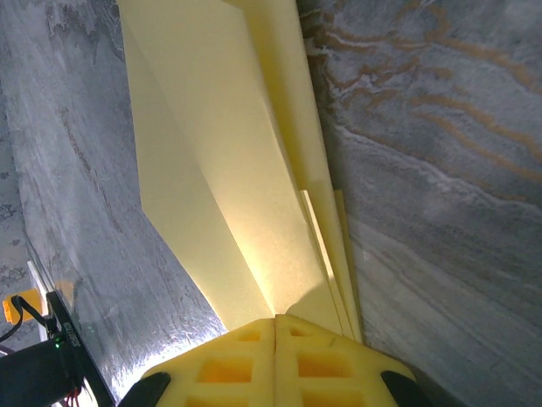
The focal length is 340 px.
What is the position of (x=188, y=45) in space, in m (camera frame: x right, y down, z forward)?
(-0.023, -0.045, 0.096)

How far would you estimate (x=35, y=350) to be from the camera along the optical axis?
1.112 ft

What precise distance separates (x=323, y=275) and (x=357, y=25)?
0.169ft

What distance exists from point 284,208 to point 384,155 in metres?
0.026

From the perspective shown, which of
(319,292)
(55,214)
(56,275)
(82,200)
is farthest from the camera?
(56,275)

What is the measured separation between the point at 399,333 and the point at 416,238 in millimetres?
21

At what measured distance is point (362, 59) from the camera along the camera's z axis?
0.213 ft

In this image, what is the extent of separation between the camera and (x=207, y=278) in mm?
120

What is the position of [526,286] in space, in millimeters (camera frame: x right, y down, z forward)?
(39, 13, 51)

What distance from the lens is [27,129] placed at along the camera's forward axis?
0.368 m

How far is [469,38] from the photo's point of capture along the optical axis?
0.051m

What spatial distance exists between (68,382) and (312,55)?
15.62 inches

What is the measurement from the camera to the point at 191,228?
4.81 inches

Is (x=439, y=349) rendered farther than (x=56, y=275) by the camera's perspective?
No

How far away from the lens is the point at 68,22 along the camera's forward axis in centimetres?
19.7

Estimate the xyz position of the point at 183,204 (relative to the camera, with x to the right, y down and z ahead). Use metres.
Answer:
(-0.032, 0.000, 0.123)

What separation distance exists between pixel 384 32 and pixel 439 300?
4.9cm

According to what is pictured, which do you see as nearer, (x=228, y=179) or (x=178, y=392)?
(x=178, y=392)

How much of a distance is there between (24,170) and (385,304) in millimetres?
509

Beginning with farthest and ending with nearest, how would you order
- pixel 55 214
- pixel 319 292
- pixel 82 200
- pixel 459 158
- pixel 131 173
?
pixel 55 214 > pixel 82 200 > pixel 131 173 > pixel 319 292 > pixel 459 158

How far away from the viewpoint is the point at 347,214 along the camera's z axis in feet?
0.242

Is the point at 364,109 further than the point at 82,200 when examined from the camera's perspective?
No

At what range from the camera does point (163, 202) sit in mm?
136
